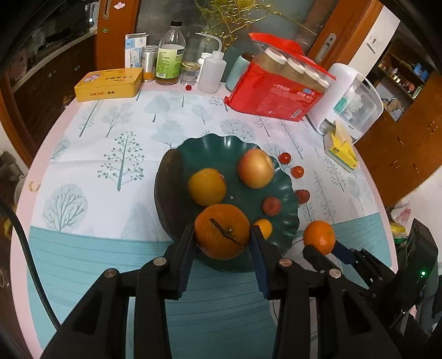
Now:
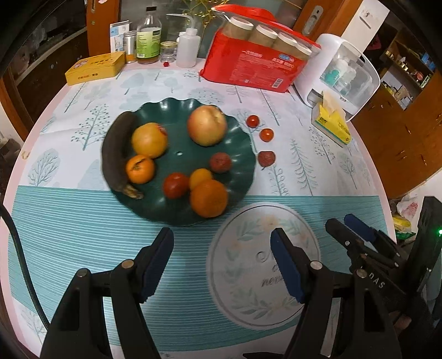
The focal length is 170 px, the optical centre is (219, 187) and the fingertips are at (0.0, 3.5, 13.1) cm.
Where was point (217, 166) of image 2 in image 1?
[271, 211]
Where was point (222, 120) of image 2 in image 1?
[270, 163]
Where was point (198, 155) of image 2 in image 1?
[248, 198]
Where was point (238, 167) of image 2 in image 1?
[286, 209]
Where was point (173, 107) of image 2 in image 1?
[216, 144]
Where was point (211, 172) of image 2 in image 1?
[263, 215]
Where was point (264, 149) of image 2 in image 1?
[298, 187]
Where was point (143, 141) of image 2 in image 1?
[204, 190]
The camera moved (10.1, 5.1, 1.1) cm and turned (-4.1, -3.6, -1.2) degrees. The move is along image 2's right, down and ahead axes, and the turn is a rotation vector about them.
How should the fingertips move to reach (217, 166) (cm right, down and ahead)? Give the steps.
In image 1: (271, 211)
Lens distortion: small
With the camera's turn undone = (271, 211) rotated by (4.1, 3.6, 1.2) degrees = (282, 200)
Disparity in x = 282 − 217 = 65 px
Pixels from centre = 282 − 219 = 63 px
Depth = (focal length × move right − pixels from centre × move ahead) / disparity = (170 × 10.1 − 63 × 1.1) / 65 = (1717 − 69.3) / 65 = 1647.7 / 65 = 25.3 cm
Right of the camera = (x − centre x) × depth / focal length = (217 − 219) × 25.3 / 170 = -0.3 cm
Down from the camera = (y − centre y) × depth / focal length = (166 − 187) × 25.3 / 170 = -3.1 cm
Offset = (right, down, depth) − fingertips = (-0.3, -3.1, 25.3) − (0.0, 3.5, 13.1) = (-0.3, -6.6, 12.2) cm
Would the fingertips close on that exact spot? no
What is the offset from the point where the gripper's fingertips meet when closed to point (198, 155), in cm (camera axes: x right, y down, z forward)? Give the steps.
In image 1: (248, 198)
Lens distortion: small
With the camera's turn undone = (248, 198) rotated by (4.1, 3.6, 1.2) degrees = (259, 187)
Disparity in x = 259 − 198 = 61 px
Pixels from centre = 259 − 219 = 40 px
Depth = (focal length × move right − pixels from centre × move ahead) / disparity = (170 × 10.1 − 40 × 1.1) / 61 = (1717 − 44) / 61 = 1673 / 61 = 27.4 cm
Right of the camera ≈ -3.6 cm
Down from the camera ≈ -5.2 cm
Offset = (right, down, depth) − fingertips = (-3.6, -5.2, 27.4) − (0.0, 3.5, 13.1) = (-3.6, -8.7, 14.3) cm
Would the fingertips close on that exact spot? no
